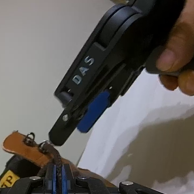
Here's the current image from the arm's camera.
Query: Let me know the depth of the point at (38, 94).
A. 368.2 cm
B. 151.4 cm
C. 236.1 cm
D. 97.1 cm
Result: B. 151.4 cm
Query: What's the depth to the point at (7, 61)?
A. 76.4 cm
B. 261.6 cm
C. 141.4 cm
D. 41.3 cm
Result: C. 141.4 cm
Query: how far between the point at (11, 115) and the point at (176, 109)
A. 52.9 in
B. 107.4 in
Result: A. 52.9 in
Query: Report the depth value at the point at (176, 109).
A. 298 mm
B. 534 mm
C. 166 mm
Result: A. 298 mm
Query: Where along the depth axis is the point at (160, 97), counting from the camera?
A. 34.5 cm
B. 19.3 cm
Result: A. 34.5 cm
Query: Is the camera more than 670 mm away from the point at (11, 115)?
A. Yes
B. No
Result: A. Yes
